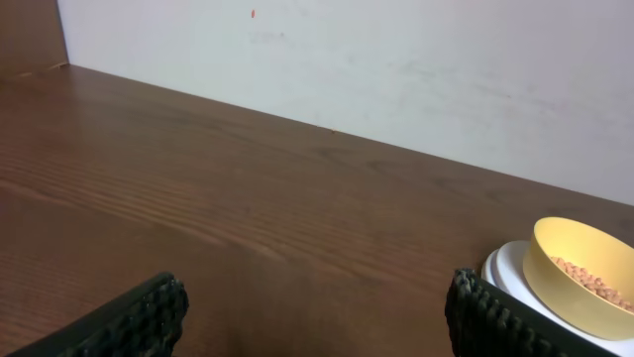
You're trying to reach the white scale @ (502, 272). Move left or right?
Confirmed: right.

How far laterally do the gripper fingers have to travel to be aligned with the pale yellow bowl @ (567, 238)? (in centimetres) No need to be exact.
26 cm right, more or less.

Distance from the jaw tips to the pale yellow bowl along the approach axis? (in centimetres) No need to be exact.
It's 20 cm.

Depth to the white scale, please. (in centimetres) No need to be exact.
Somewhere near 31 cm.

